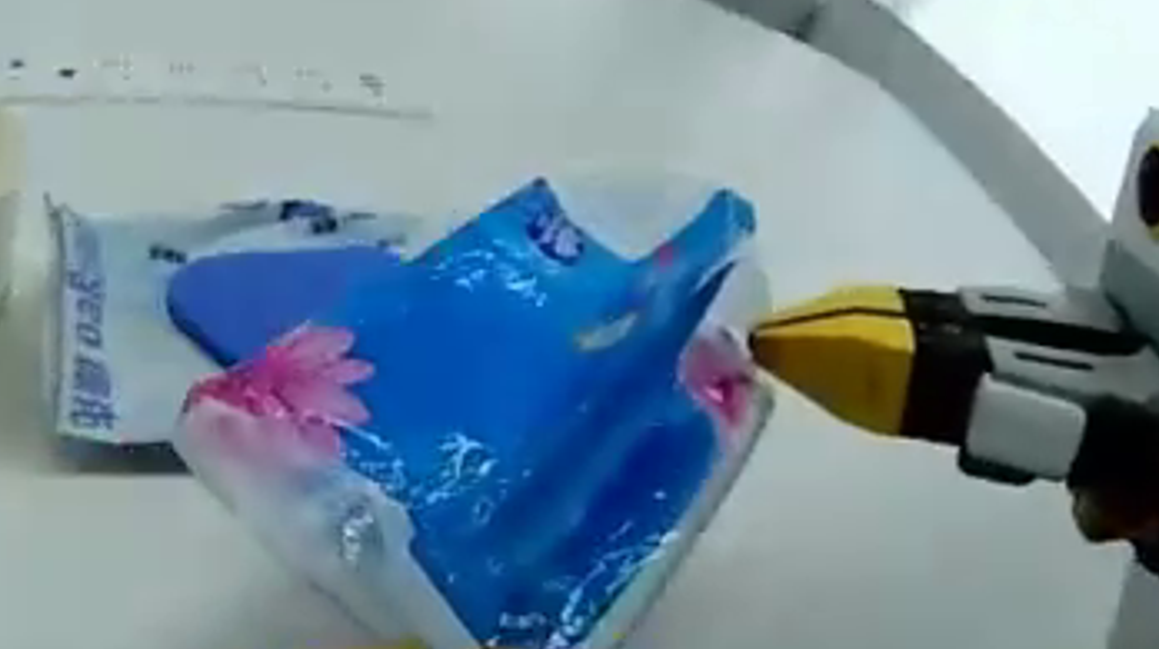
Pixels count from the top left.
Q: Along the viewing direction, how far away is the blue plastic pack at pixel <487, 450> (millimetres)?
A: 125
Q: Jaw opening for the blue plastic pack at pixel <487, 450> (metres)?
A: 0.089
